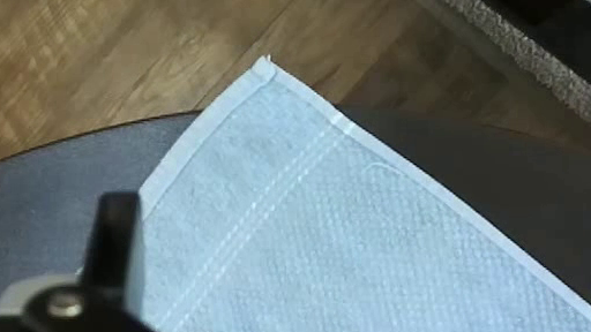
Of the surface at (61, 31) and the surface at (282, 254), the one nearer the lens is the surface at (282, 254).
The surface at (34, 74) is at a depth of 141cm.
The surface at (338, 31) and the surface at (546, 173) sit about 92cm from each other.
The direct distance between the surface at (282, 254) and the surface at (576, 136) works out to 97cm.
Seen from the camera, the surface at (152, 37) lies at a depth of 140cm.
